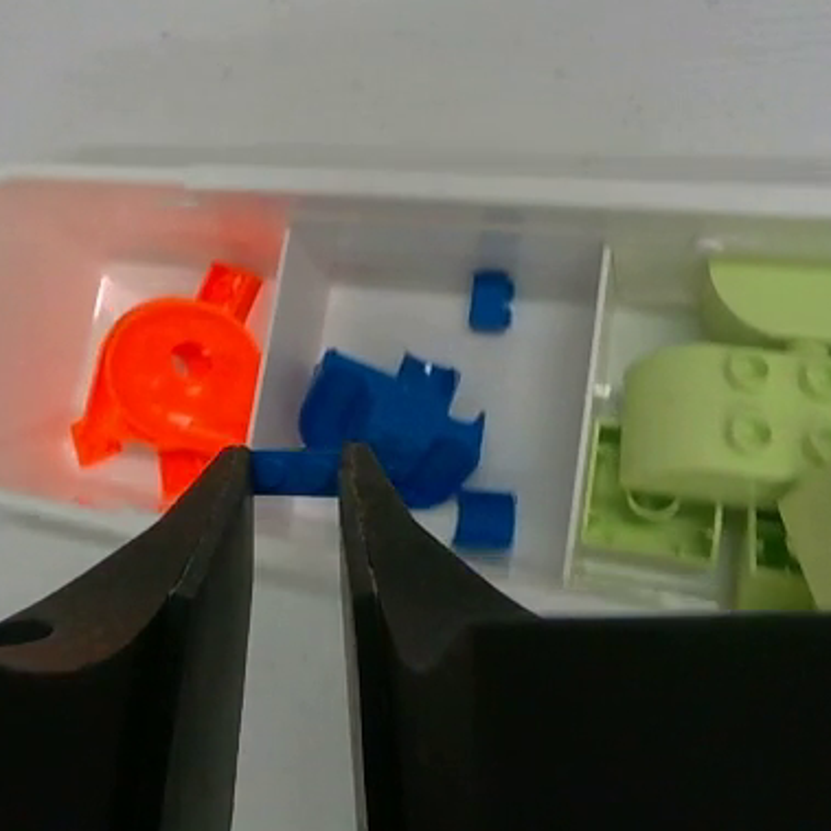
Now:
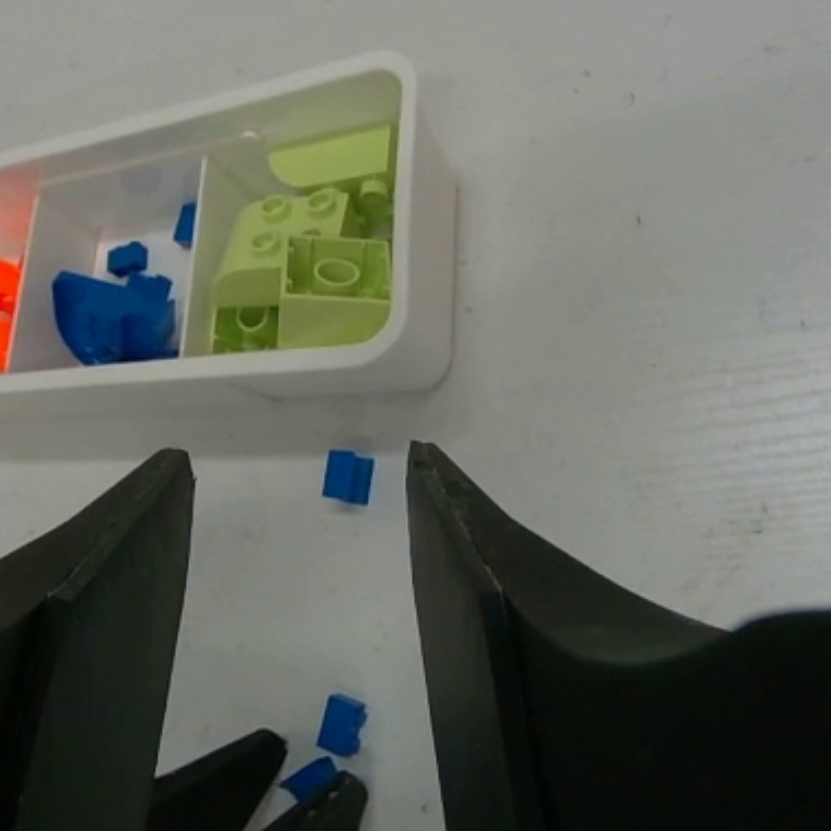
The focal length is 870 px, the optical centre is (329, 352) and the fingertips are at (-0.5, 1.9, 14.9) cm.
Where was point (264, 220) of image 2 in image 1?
[727, 383]
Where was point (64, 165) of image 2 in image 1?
[358, 205]
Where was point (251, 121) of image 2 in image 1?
[722, 229]
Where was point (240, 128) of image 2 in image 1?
[698, 232]
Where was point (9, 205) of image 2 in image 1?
[234, 228]
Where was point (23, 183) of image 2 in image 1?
[271, 208]
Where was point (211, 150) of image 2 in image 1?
[623, 242]
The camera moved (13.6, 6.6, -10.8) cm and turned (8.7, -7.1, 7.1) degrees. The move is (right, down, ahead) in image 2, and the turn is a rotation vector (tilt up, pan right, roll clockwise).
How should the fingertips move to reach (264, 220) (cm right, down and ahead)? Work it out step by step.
Match in image 1: (727, 383)
Lens distortion: small
Corrected for the turn = (727, 383) rotated by (-8.7, 7.1, -7.1) degrees = (882, 463)
Shift in x = 882 - 264 = 618 px
Pixels from centre = 882 - 329 = 553 px
Depth = (focal length * move right - pixels from centre * move ahead) / shift = (870 * 13.6 - 553 * (-10.8)) / 618 = (11832 - (-5972.4)) / 618 = 17804.4 / 618 = 28.8 cm
Right of the camera = (x - centre x) * depth / focal length = (264 - 329) * 28.8 / 870 = -2.2 cm
Down from the camera = (y - centre y) * depth / focal length = (220 - 352) * 28.8 / 870 = -4.4 cm
Offset = (right, down, depth) - fingertips = (-2.2, -4.4, 28.8) - (-0.5, 1.9, 14.9) = (-1.7, -6.3, 13.9) cm
Would the fingertips close on that exact spot? no
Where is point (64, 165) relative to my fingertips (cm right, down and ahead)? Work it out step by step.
Match in image 1: (358, 205)
Lens distortion: small
Corrected for the turn = (358, 205) rotated by (-8.7, 7.1, -7.1) degrees = (455, 328)
Shift in x = 455 - 64 = 391 px
Pixels from centre = 455 - 329 = 126 px
Depth = (focal length * move right - pixels from centre * move ahead) / shift = (870 * 13.6 - 126 * (-10.8)) / 391 = (11832 - (-1360.8)) / 391 = 13192.8 / 391 = 33.7 cm
Right of the camera = (x - centre x) * depth / focal length = (64 - 329) * 33.7 / 870 = -10.3 cm
Down from the camera = (y - centre y) * depth / focal length = (165 - 352) * 33.7 / 870 = -7.2 cm
Offset = (right, down, depth) - fingertips = (-10.3, -7.2, 33.7) - (-0.5, 1.9, 14.9) = (-9.8, -9.1, 18.8) cm
Would the fingertips close on that exact spot? no
